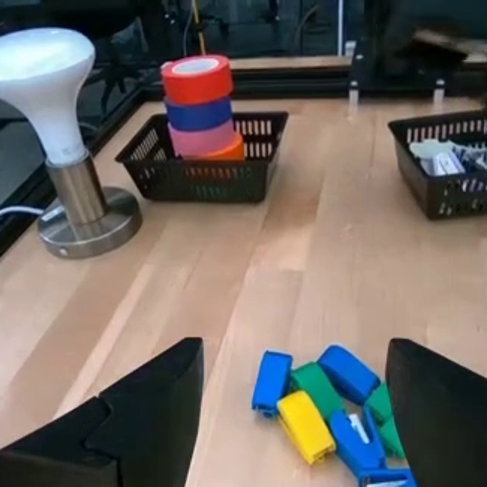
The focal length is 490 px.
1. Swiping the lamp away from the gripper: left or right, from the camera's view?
left
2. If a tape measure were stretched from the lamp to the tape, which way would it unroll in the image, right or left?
right
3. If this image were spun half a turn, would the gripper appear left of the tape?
yes
